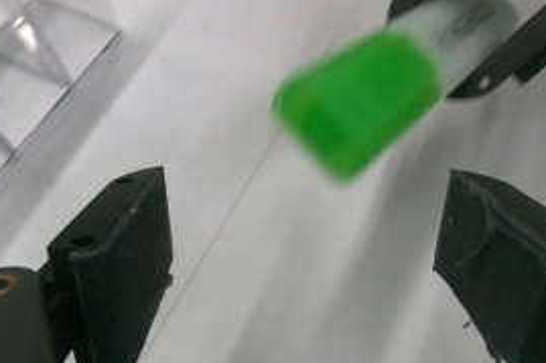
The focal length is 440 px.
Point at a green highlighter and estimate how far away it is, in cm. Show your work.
Location: (356, 100)
Endpoints: (370, 36), (431, 104)
Size in pixels = √((431 - 370)² + (104 - 36)²) = 91 px
Actual size ≈ 2.2 cm
Depth = focal length · actual size / size in pixels = 440 · 2.2 / 91 = 10.6 cm
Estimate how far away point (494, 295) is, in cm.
9.0
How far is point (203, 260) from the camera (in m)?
0.173
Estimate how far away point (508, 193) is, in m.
0.094
